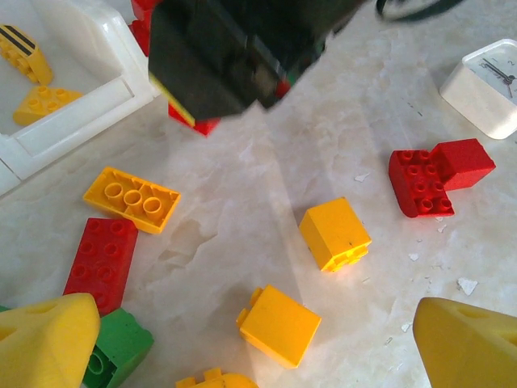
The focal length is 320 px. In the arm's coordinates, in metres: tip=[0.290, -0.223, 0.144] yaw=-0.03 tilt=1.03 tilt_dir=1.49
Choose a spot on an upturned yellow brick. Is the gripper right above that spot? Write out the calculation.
Upturned yellow brick: pixel (132, 198)
Going straight down, the gripper lands at: (236, 358)
Gap right in the picture ≈ -0.082 m
Gap up in the picture ≈ 0.104 m
Picture right, in the arm's axes = (cos(yaw), sin(yaw)) = (cos(-0.03), sin(-0.03)) = (1.000, -0.030)
Picture up, in the arm's axes = (-sin(yaw), cos(yaw)) = (0.030, 1.000)
Move = gap right * picture right + gap up * picture up = -0.082 * (1.000, -0.030) + 0.104 * (0.030, 1.000) = (-0.079, 0.106) m
Goal = tip + move = (0.290, -0.223) + (-0.079, 0.106) = (0.211, -0.117) m
Distance to move = sqrt((-0.079)^2 + 0.106^2) = 0.132 m
Lined up (within 0.02 m)? 0.132 >= 0.02, so no
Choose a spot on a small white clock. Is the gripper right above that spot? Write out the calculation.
Small white clock: pixel (489, 84)
Going straight down, the gripper lands at: (236, 358)
Gap right in the picture ≈ 0.230 m
Gap up in the picture ≈ 0.231 m
Picture right, in the arm's axes = (cos(yaw), sin(yaw)) = (cos(-0.03), sin(-0.03)) = (1.000, -0.030)
Picture up, in the arm's axes = (-sin(yaw), cos(yaw)) = (0.030, 1.000)
Move = gap right * picture right + gap up * picture up = 0.230 * (1.000, -0.030) + 0.231 * (0.030, 1.000) = (0.237, 0.224) m
Goal = tip + move = (0.290, -0.223) + (0.237, 0.224) = (0.527, 0.001) m
Distance to move = sqrt(0.237^2 + 0.224^2) = 0.326 m
Lined up (within 0.02 m)? 0.326 >= 0.02, so no
